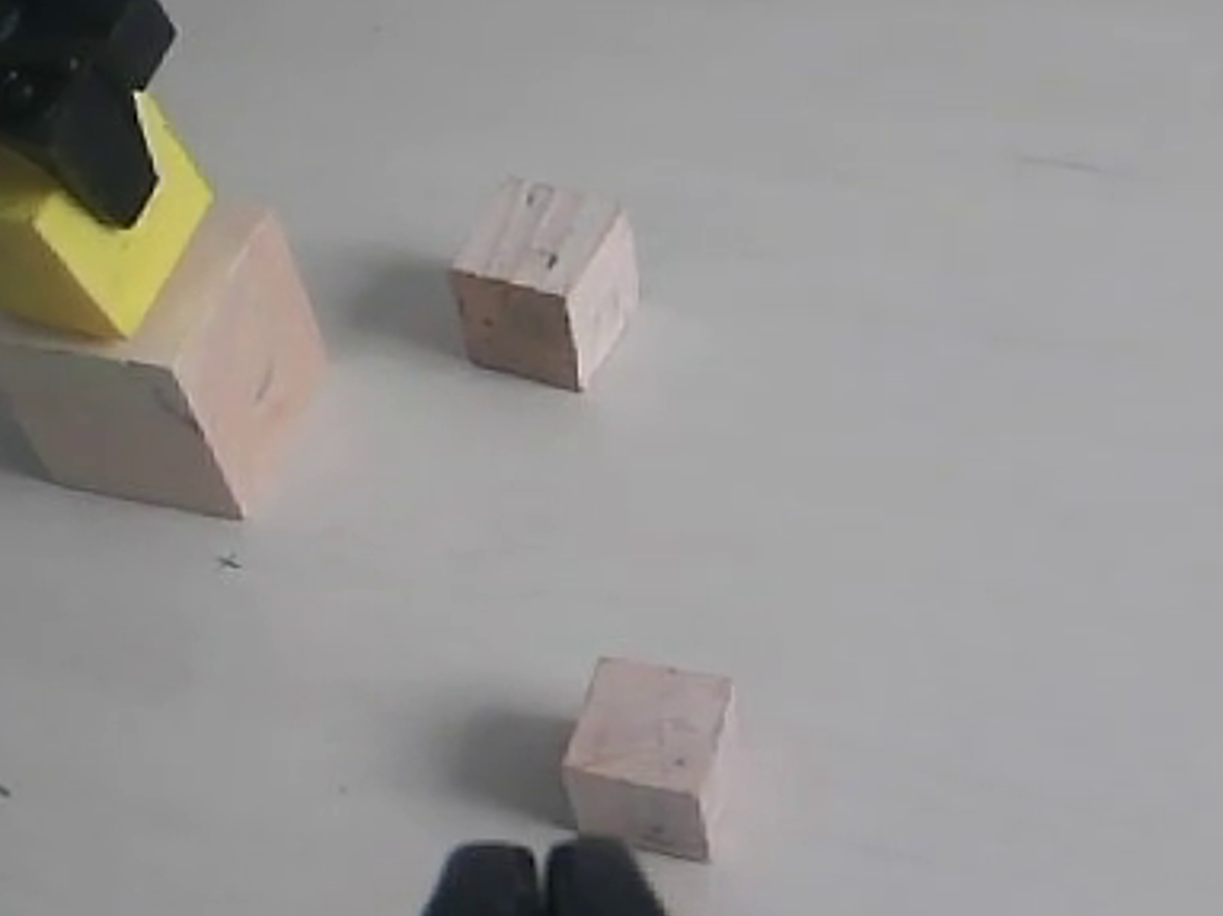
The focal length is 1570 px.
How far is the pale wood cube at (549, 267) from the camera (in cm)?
56.0
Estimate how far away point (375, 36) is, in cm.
72.8
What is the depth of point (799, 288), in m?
0.585
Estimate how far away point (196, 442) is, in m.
0.526
